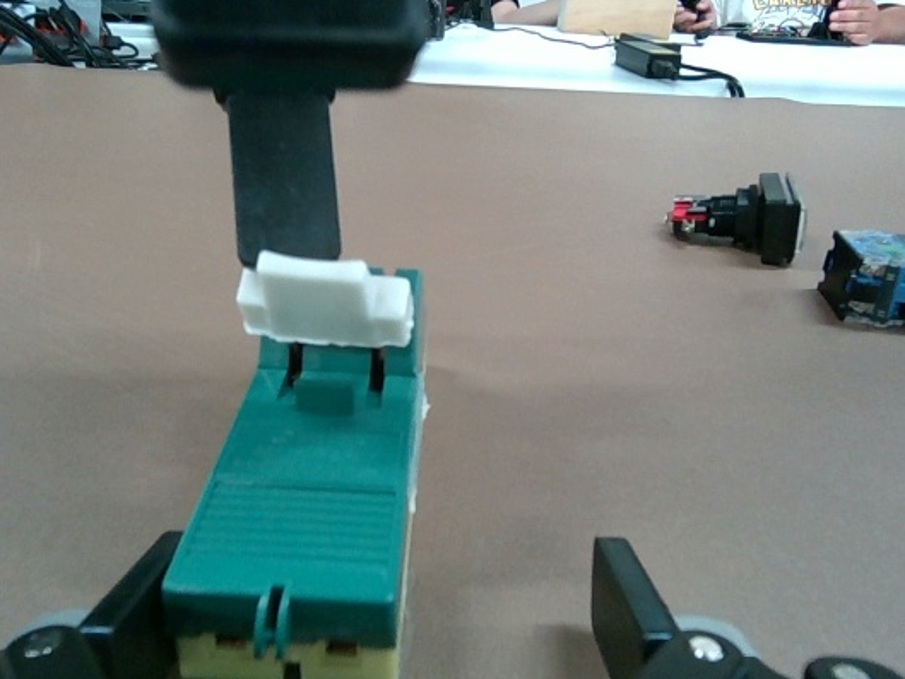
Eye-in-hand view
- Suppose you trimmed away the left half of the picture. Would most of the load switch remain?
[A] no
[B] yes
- A
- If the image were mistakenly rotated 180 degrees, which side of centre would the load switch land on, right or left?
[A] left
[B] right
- B
